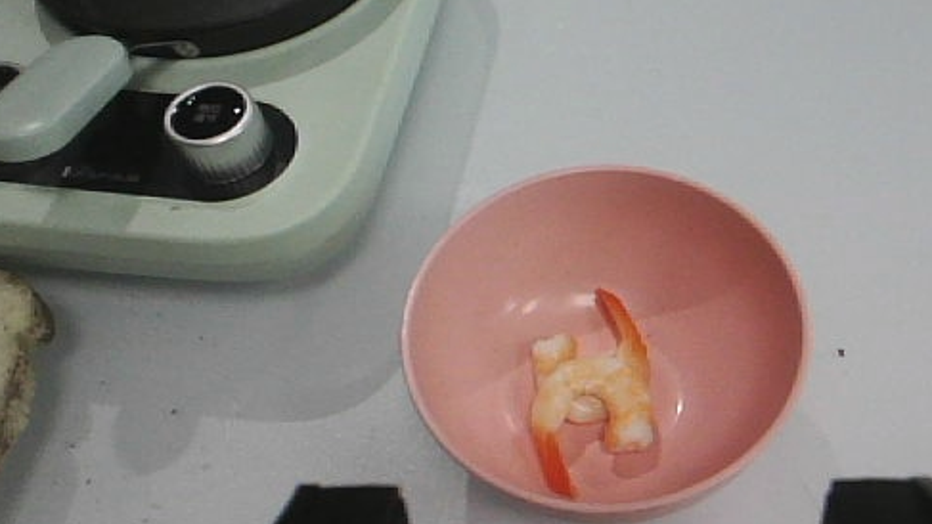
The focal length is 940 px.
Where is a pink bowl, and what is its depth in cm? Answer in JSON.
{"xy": [510, 280], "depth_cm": 35.6}
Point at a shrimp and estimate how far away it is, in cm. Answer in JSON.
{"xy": [615, 377], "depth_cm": 34.6}
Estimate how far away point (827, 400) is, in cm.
36.1
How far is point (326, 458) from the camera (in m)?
0.35
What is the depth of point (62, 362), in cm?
37.6
